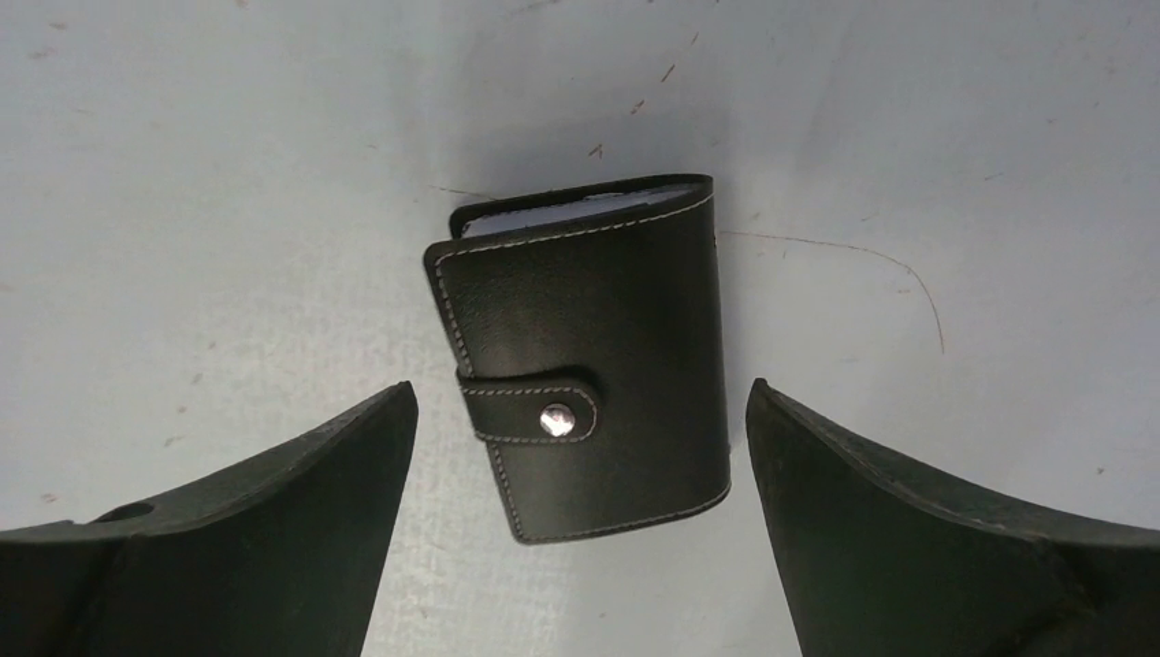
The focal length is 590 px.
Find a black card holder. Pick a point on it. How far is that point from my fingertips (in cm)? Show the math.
Where the fingertips would meet: pixel (578, 396), depth: about 14.9 cm
Black card holder: pixel (573, 270), depth: about 14.6 cm
Ahead = object depth - fingertip depth = 14.6 - 14.9 = -0.3 cm
Right of the fingertips: about -0.1 cm
Down from the fingertips: about -3.1 cm
Straight-line distance = sqrt(ahead^2 + right^2 + down^2) = sqrt((-0.3)^2 + (-0.1)^2 + (-3.1)^2) = 3.1 cm
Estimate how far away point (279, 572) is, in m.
0.08
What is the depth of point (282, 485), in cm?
8.3
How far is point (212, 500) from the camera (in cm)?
7.6
